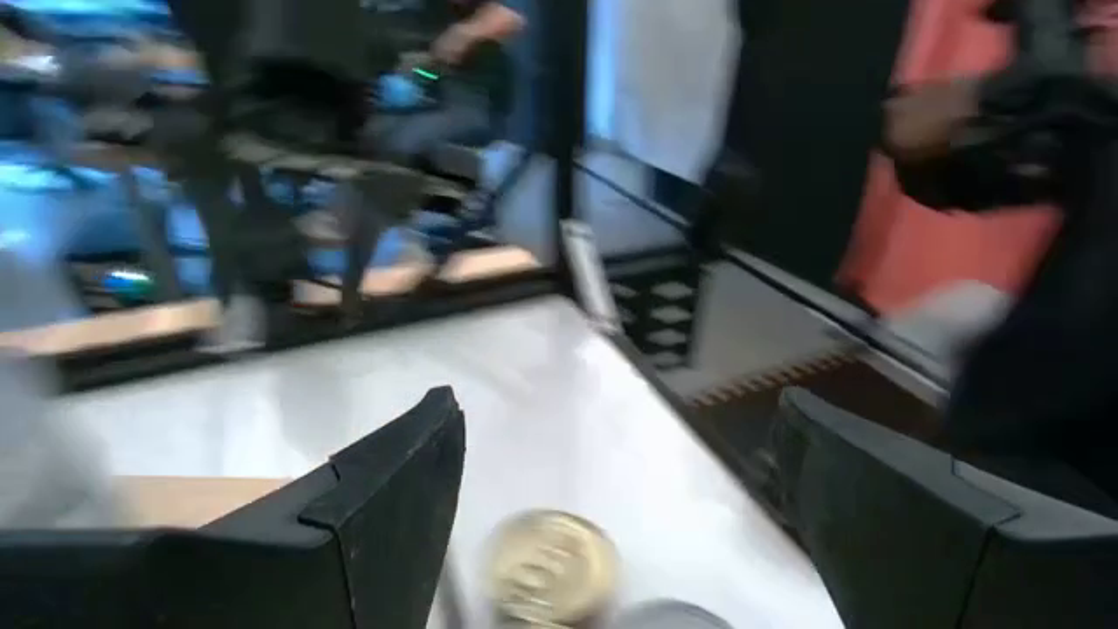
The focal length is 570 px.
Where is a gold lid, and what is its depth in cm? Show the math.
Pixel: (552, 568)
Opposite edges: (494, 556), (615, 584)
Apparent span = sqrt((615 - 494)^2 + (584 - 556)^2) = 124 px
Physical span: about 8.3 cm
Distance from the camera = focal length * physical span / apparent span = 570 * 8.3 / 124 = 38.2 cm
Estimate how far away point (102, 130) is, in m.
0.247
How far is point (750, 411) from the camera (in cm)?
184.1
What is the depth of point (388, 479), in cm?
7.1
